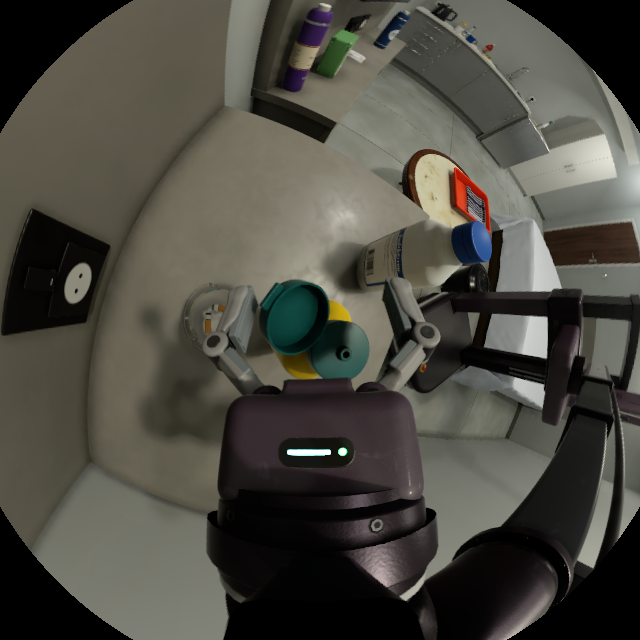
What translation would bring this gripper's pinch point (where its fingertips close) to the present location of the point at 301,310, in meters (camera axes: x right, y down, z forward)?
(-0.010, 0.011, 0.008)

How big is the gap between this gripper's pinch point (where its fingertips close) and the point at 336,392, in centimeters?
6.7

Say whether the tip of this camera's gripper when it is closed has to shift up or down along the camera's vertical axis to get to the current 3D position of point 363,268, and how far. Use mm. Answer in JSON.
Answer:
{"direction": "up", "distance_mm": 63}

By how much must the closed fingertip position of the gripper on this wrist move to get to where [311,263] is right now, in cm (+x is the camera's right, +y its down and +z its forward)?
(-1.2, -6.9, 21.0)

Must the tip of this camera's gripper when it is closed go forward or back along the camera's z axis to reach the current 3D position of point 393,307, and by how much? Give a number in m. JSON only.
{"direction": "back", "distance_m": 0.018}

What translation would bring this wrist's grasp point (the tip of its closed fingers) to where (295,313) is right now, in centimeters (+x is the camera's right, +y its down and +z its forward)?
(-1.3, 1.2, 0.6)

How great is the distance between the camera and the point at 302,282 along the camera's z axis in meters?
0.11

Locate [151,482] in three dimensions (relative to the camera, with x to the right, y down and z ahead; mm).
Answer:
(-318, 307, 255)

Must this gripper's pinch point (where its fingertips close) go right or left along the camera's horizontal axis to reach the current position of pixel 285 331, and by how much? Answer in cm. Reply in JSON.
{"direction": "left", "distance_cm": 1.9}

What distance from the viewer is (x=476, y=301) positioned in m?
0.95

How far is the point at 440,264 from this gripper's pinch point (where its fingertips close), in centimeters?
14.8

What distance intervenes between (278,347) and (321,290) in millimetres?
39

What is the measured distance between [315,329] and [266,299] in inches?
1.71

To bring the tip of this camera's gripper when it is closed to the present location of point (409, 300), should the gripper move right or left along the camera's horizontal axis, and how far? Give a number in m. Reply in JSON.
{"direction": "right", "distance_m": 0.043}

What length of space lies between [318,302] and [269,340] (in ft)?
0.13

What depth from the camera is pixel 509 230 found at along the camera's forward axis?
4.804ft

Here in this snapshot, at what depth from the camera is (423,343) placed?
0.273 feet

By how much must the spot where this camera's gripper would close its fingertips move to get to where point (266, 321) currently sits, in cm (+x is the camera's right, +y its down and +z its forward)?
(-2.5, 1.7, -1.5)

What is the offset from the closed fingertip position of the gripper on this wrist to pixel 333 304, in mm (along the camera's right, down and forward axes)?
(12, 3, 64)

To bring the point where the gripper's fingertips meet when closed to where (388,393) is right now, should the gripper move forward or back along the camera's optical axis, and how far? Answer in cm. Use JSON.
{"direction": "back", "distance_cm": 5.9}
